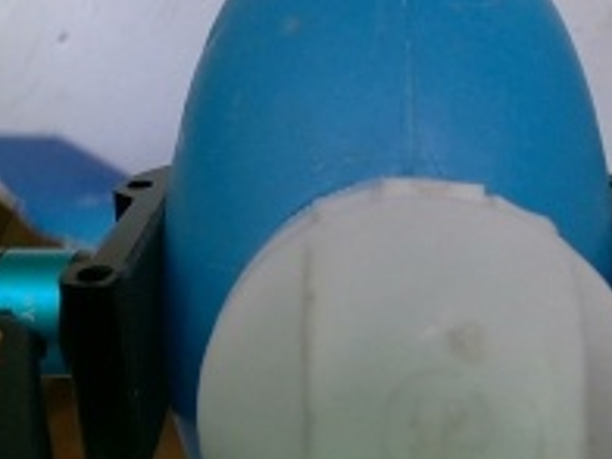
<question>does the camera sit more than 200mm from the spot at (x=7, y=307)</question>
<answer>no</answer>
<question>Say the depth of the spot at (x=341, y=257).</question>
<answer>61mm</answer>
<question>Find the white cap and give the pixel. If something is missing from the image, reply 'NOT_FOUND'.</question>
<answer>(x=423, y=379)</answer>
